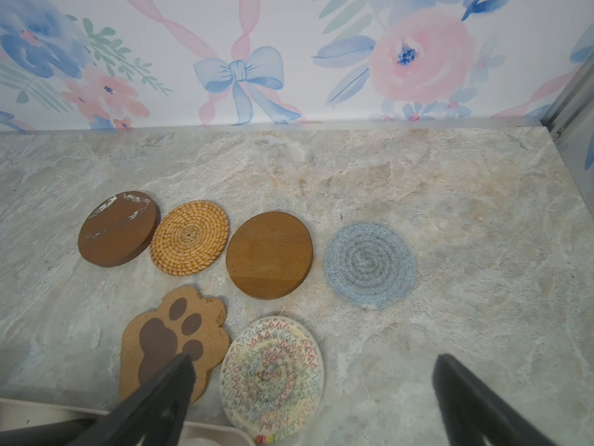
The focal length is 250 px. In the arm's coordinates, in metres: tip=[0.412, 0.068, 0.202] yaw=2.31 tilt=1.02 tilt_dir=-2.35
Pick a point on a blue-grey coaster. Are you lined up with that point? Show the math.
Blue-grey coaster: at (371, 271)
Going straight down, the gripper lands at: (326, 381)
Error right in the picture ≈ 0.057 m
Error up in the picture ≈ 0.102 m
Picture right, in the arm's axes = (cos(yaw), sin(yaw)) = (cos(2.31), sin(2.31)) = (-0.674, 0.739)
Picture up, in the arm's axes = (-sin(yaw), cos(yaw)) = (-0.739, -0.674)
Move = error right × picture right + error up × picture up = 0.057 × (-0.674, 0.739) + 0.102 × (-0.739, -0.674) = (-0.114, -0.027) m
Target = tip + move = (0.412, 0.068) + (-0.114, -0.027) = (0.298, 0.041) m
Distance to move = √((-0.114)² + (-0.027)²) = 0.117 m
Lined up (within 0.02 m)? 0.117 ≥ 0.02, so no
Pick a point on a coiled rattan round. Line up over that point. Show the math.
Coiled rattan round: at (189, 242)
Going straight down, the gripper lands at: (326, 381)
Error right in the picture ≈ -0.178 m
Error up in the picture ≈ 0.153 m
Picture right, in the arm's axes = (cos(yaw), sin(yaw)) = (cos(2.31), sin(2.31)) = (-0.674, 0.739)
Picture up, in the arm's axes = (-sin(yaw), cos(yaw)) = (-0.739, -0.674)
Move = error right × picture right + error up × picture up = -0.178 × (-0.674, 0.739) + 0.153 × (-0.739, -0.674) = (0.007, -0.235) m
Target = tip + move = (0.412, 0.068) + (0.007, -0.235) = (0.419, -0.167) m
Distance to move = √(0.007² + (-0.235)²) = 0.235 m
Lined up already (within 0.02 m)? 0.235 ≥ 0.02, so no
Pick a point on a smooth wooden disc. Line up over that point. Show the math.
Smooth wooden disc: at (269, 257)
Going straight down, the gripper lands at: (326, 381)
Error right in the picture ≈ -0.066 m
Error up in the picture ≈ 0.124 m
Picture right, in the arm's axes = (cos(yaw), sin(yaw)) = (cos(2.31), sin(2.31)) = (-0.674, 0.739)
Picture up, in the arm's axes = (-sin(yaw), cos(yaw)) = (-0.739, -0.674)
Move = error right × picture right + error up × picture up = -0.066 × (-0.674, 0.739) + 0.124 × (-0.739, -0.674) = (-0.047, -0.132) m
Target = tip + move = (0.412, 0.068) + (-0.047, -0.132) = (0.365, -0.064) m
Distance to move = √((-0.047)² + (-0.132)²) = 0.140 m
Lined up already (within 0.02 m)? 0.140 ≥ 0.02, so no
